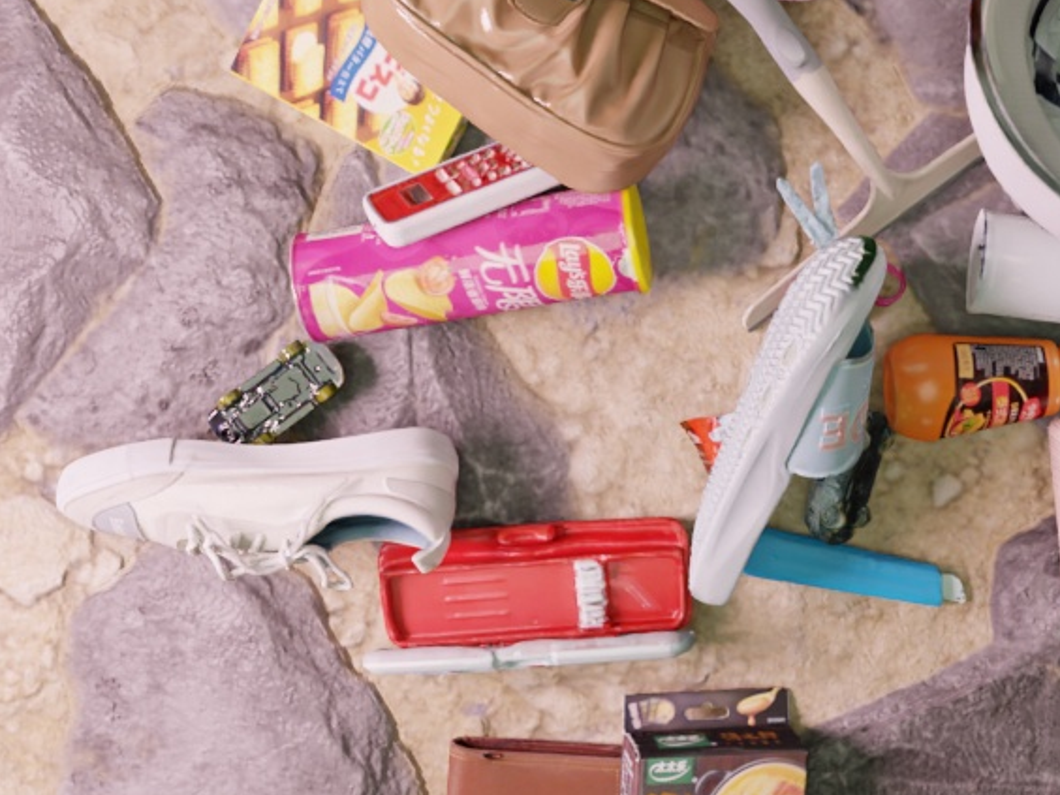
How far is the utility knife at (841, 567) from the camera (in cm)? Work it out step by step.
Edge pixels: (751, 551), (965, 589)
Physical size across the line of sight ≈ 14.0 cm
Size in pixels = sqrt((965 - 751)^2 + (589 - 551)^2) = 217 px
Focal length ≈ 1720 px
Depth = focal length * physical size / size in pixels = 1720 * 14.0 / 217 = 111.0 cm
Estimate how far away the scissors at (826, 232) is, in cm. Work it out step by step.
Edge pixels: (782, 177), (882, 307)
Physical size across the line of sight ≈ 10.0 cm
Size in pixels = sqrt((882 - 782)^2 + (307 - 177)^2) = 164 px
Depth = focal length * physical size / size in pixels = 1720 * 10.0 / 164 = 104.9 cm
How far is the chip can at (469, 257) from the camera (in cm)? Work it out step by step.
Edge pixels: (293, 291), (647, 234)
Physical size across the line of sight ≈ 21.9 cm
Size in pixels = sqrt((647 - 293)^2 + (291 - 234)^2) = 359 px
Depth = focal length * physical size / size in pixels = 1720 * 21.9 / 359 = 104.9 cm
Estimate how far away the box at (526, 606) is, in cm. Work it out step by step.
Edge pixels: (380, 608), (688, 587)
Physical size across the line of sight ≈ 19.2 cm
Size in pixels = sqrt((688 - 380)^2 + (608 - 587)^2) = 309 px
Depth = focal length * physical size / size in pixels = 1720 * 19.2 / 309 = 106.9 cm
